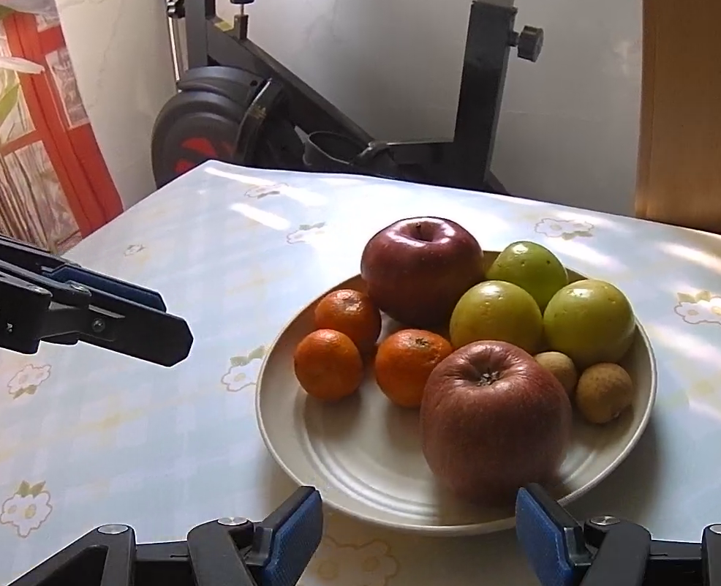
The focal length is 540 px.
The wrinkled brownish-red apple near (x=495, y=419) sits 188 millimetres from the camera.
The cream plate near (x=357, y=456) lies at roughly 251 millimetres from the camera.
Ranking the exercise bike near (x=328, y=110) and the shiny red apple near (x=422, y=270) by depth, the farther comes out as the exercise bike.
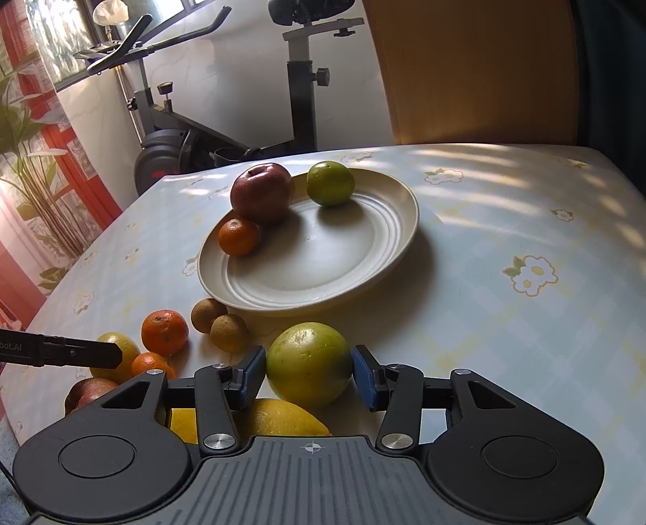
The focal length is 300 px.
The cream plate near (x=315, y=259) sits 251 millimetres from the camera.
The red apple near (x=261, y=192) lies at roughly 268 millimetres from the camera.
Ranking the yellow lemon near (x=283, y=418) and the green lime near (x=330, y=182) by depth, the farther comes out as the green lime.
